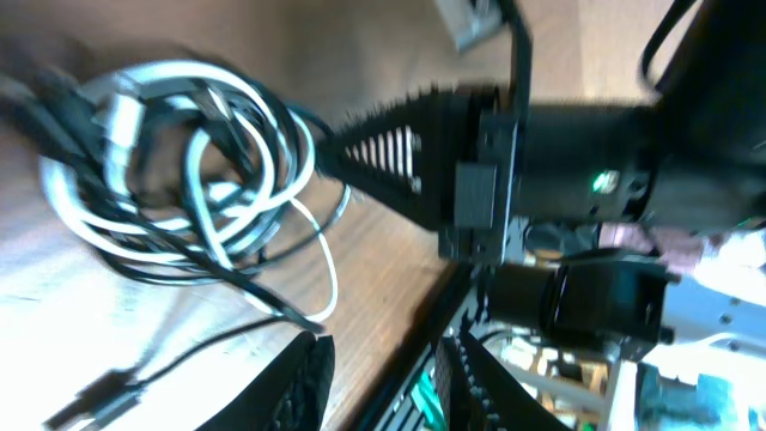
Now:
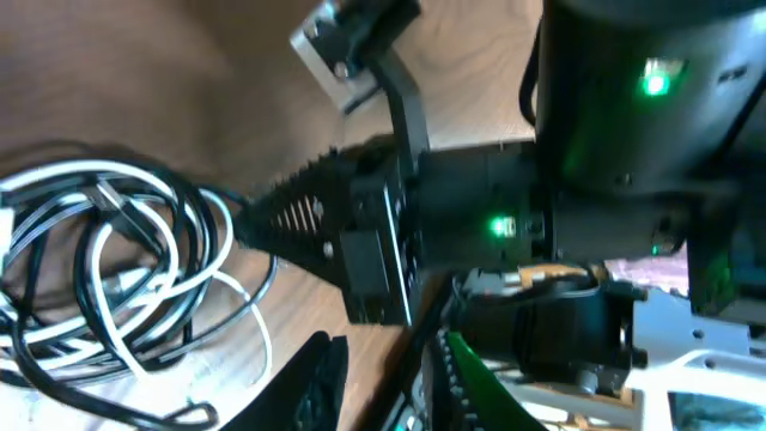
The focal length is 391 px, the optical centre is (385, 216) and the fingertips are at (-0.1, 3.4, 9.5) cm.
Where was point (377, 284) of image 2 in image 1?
[483, 218]
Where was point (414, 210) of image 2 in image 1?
[521, 153]
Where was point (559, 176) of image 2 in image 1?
[681, 137]
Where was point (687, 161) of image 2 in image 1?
out of view
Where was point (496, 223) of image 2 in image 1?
[598, 176]
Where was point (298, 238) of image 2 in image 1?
[383, 171]
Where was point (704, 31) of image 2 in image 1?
out of view
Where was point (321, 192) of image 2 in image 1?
[420, 125]
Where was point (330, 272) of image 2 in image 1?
[412, 208]
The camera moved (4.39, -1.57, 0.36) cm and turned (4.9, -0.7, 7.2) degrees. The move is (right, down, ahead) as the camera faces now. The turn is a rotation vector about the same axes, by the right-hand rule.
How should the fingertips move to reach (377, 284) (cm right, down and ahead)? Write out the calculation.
Same point in image 1: (483, 218)
Lens distortion: small
Corrected for the turn = (483, 218) rotated by (-4.9, 0.7, -7.2) degrees = (490, 239)
Disparity in x = 490 - 377 = 113 px
Pixels from centre = 490 - 385 = 105 px
Depth = (focal length × move right - pixels from centre × move ahead) / disparity = (391 × 4.39 - 105 × 0.36) / 113 = (1716.49 - 37.8) / 113 = 1678.69 / 113 = 14.9 cm
Right of the camera = (x - centre x) × depth / focal length = (377 - 385) × 14.9 / 391 = -0.3 cm
Down from the camera = (y - centre y) × depth / focal length = (284 - 216) × 14.9 / 391 = 2.6 cm
From the fingertips = (right, down, depth) - fingertips = (-0.3, 2.6, 14.9) - (-0.1, 3.4, 9.5) = (-0.2, -0.8, 5.4) cm
Between the fingers? no
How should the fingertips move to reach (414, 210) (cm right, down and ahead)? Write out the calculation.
Same point in image 1: (521, 153)
Lens distortion: small
Corrected for the turn = (521, 153) rotated by (-4.9, 0.7, -7.2) degrees = (518, 170)
Disparity in x = 518 - 414 = 104 px
Pixels from centre = 518 - 385 = 133 px
Depth = (focal length × move right - pixels from centre × move ahead) / disparity = (391 × 4.39 - 133 × 0.36) / 104 = (1716.49 - 47.88) / 104 = 1668.61 / 104 = 16.0 cm
Right of the camera = (x - centre x) × depth / focal length = (414 - 385) × 16.0 / 391 = 1.2 cm
Down from the camera = (y - centre y) × depth / focal length = (210 - 216) × 16.0 / 391 = -0.2 cm
From the fingertips = (right, down, depth) - fingertips = (1.2, -0.2, 16.0) - (-0.1, 3.4, 9.5) = (1.3, -3.6, 6.5) cm
Between the fingers? no
